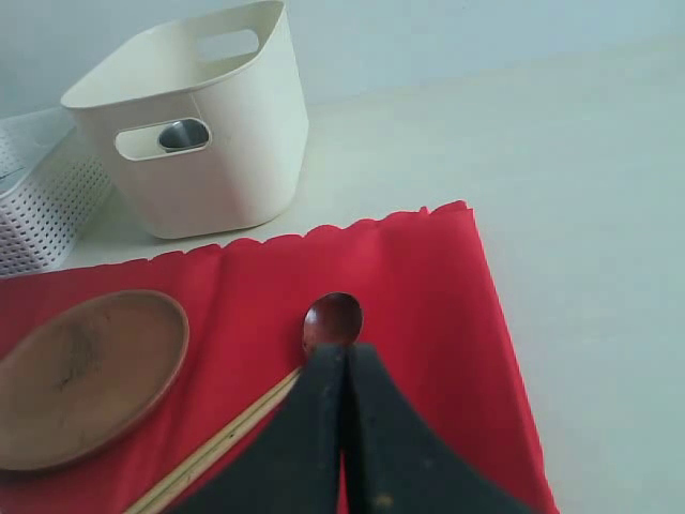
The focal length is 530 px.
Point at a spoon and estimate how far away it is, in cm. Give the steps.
Position in the image: (334, 318)
Endpoints: (303, 328), (362, 312)
Size in pixels = sqrt((362 - 303)^2 + (328 - 312)^2) = 61 px
Physical size: about 4.1 cm
Distance from the camera = focal length * physical size / size in pixels = 530 * 4.1 / 61 = 35.6 cm
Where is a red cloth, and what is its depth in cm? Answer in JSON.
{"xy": [414, 268], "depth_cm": 38.4}
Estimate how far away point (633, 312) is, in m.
0.323
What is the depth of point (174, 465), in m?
0.302
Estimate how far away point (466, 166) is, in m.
0.493
